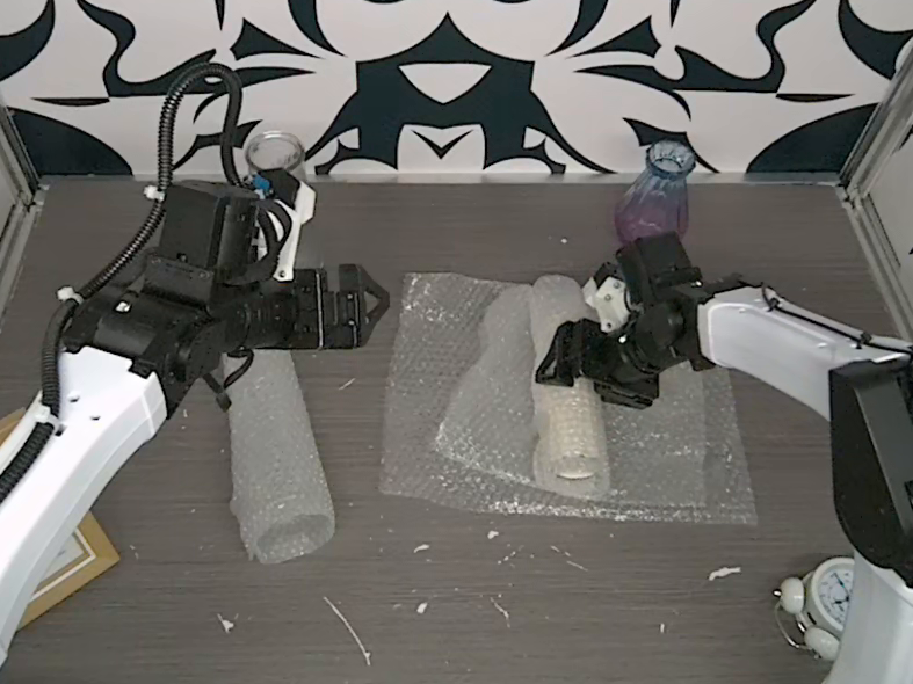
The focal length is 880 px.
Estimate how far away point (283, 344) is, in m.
0.704
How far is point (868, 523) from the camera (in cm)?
54.9
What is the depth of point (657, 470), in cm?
94.2
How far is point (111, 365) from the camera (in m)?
0.528
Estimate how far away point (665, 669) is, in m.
0.839
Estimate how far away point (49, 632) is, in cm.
84.7
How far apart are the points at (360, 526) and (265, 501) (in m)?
0.119
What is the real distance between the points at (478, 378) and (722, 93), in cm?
53.7
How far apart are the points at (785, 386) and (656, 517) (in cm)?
33.0
